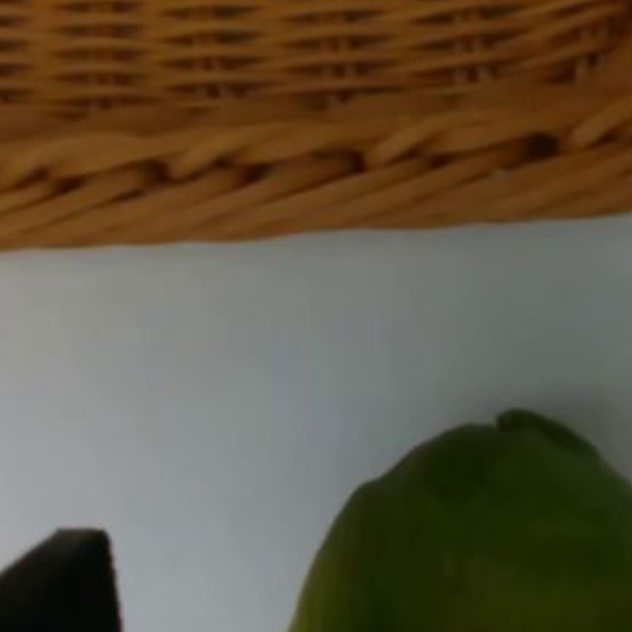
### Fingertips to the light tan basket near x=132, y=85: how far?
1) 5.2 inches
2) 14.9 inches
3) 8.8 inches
1

